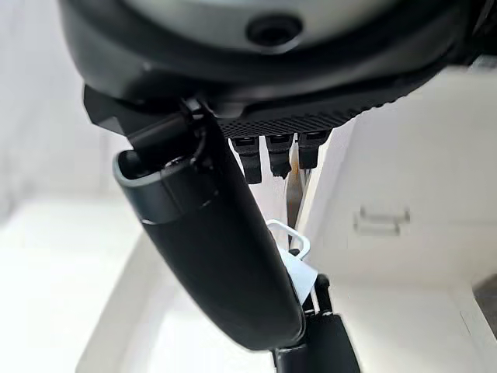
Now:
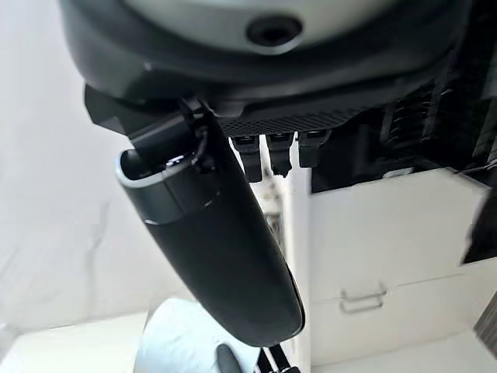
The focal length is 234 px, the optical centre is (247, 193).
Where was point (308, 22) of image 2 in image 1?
on the gripper
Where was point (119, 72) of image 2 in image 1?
on the gripper
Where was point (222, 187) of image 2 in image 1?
on the gripper
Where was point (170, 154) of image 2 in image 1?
on the gripper
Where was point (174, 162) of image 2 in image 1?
moved
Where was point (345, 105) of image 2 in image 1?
on the gripper
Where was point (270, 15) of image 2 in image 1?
on the gripper
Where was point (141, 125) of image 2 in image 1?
on the gripper
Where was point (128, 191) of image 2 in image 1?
on the gripper
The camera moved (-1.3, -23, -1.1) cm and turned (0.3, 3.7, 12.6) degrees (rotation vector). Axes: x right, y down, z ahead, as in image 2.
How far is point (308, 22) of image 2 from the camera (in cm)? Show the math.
Match in image 1: it moves with the camera, so can't triangulate
Depth ~ 4.3 cm
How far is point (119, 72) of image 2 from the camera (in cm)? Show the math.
Match in image 1: it moves with the camera, so can't triangulate
Depth ~ 5.0 cm
